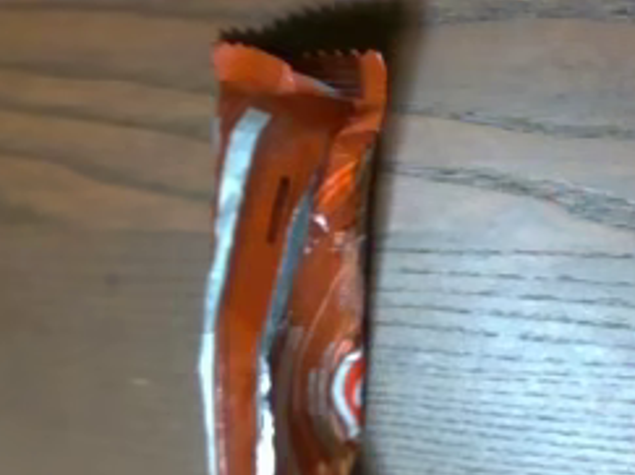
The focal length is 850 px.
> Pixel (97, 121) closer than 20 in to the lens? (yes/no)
Yes.
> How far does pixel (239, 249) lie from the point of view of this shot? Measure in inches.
7 in.
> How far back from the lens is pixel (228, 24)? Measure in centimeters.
21 cm.
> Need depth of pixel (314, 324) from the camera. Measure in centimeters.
20 cm.
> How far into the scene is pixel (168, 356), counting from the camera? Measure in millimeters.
259 mm.
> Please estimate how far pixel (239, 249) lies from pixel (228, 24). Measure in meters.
0.06 m.
